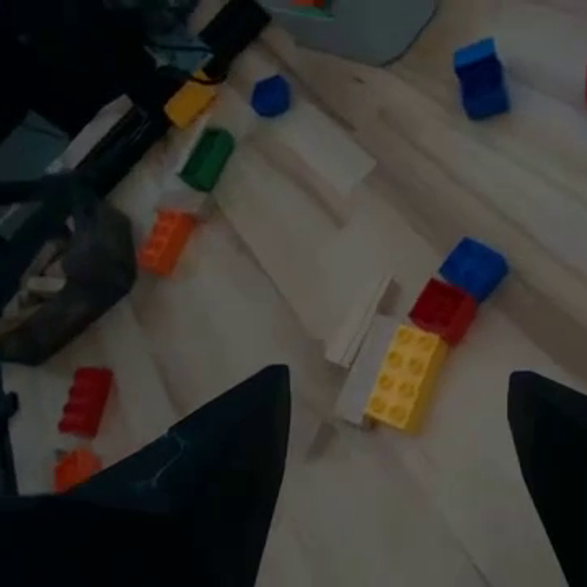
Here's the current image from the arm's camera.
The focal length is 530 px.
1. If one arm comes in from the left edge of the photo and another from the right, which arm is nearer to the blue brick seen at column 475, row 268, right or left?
right
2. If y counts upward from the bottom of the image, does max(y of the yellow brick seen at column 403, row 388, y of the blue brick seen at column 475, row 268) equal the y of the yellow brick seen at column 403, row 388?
no
